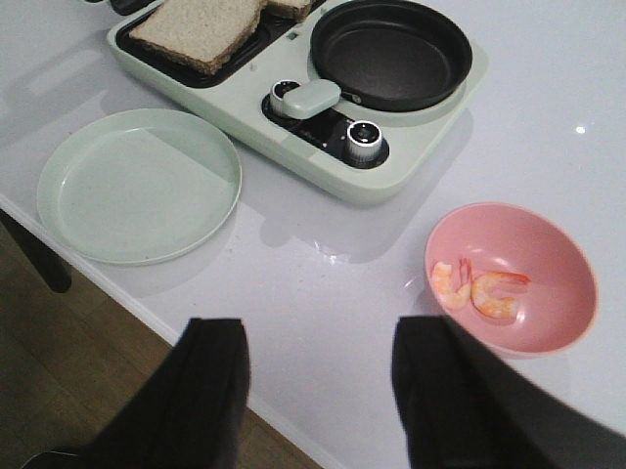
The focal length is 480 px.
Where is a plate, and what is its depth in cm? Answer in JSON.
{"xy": [142, 185], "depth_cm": 46.8}
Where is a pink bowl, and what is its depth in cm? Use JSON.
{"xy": [501, 236], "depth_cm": 42.4}
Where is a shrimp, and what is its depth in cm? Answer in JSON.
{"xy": [494, 307], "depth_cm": 40.9}
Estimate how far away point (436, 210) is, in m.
0.477
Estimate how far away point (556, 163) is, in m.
0.519
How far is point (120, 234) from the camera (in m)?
0.437
